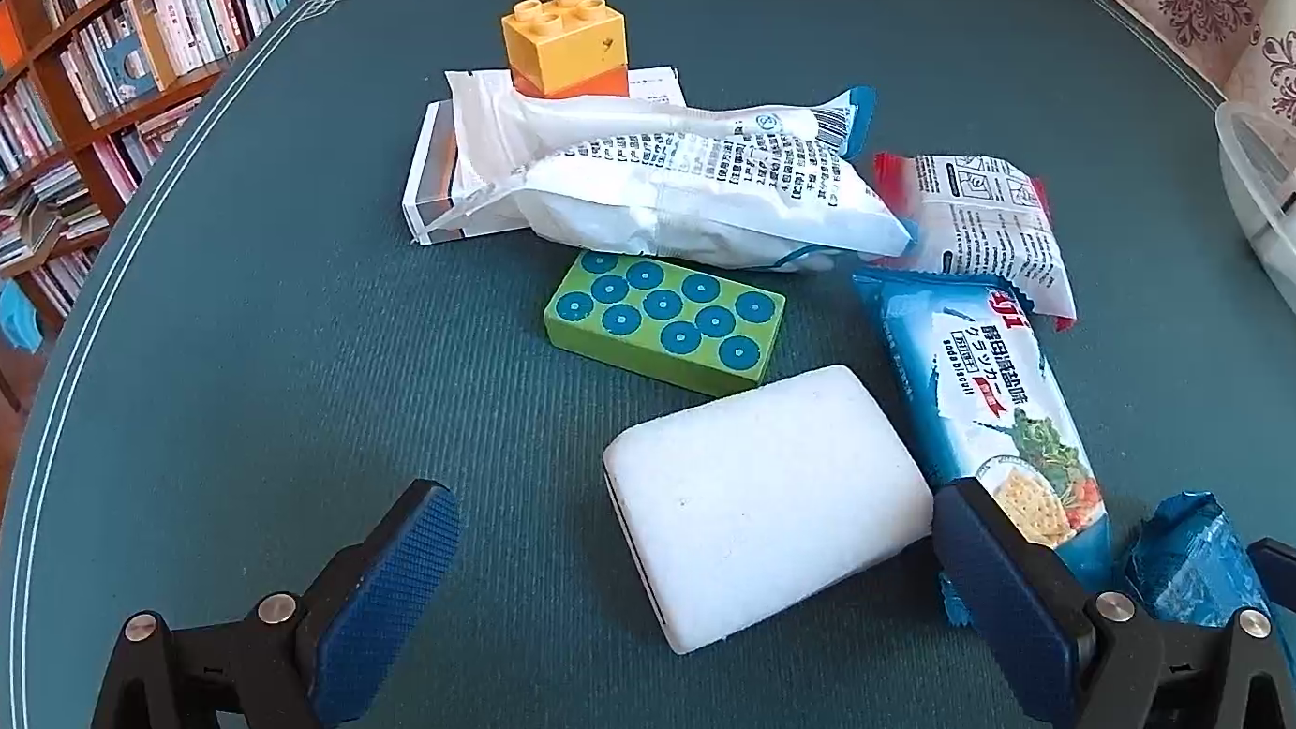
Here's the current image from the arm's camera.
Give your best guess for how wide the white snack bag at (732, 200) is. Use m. ~0.034 metres
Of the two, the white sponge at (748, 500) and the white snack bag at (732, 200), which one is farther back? the white snack bag
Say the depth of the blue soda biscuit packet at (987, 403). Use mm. ~129 millimetres
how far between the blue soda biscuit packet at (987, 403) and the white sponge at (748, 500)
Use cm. ~6.7 centimetres
